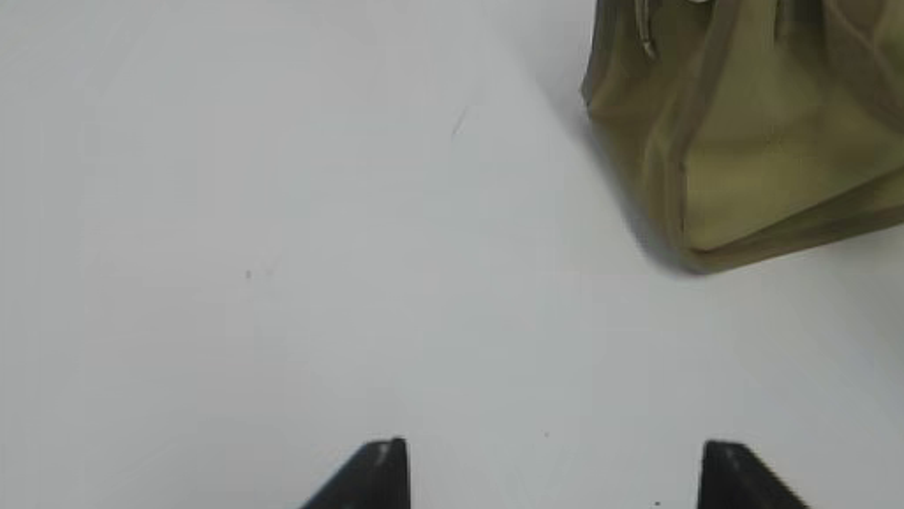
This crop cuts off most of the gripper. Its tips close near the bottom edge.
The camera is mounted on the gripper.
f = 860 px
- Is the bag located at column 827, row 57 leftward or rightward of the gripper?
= right
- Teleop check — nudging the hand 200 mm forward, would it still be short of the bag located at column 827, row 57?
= Yes.
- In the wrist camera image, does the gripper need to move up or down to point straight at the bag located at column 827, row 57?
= up
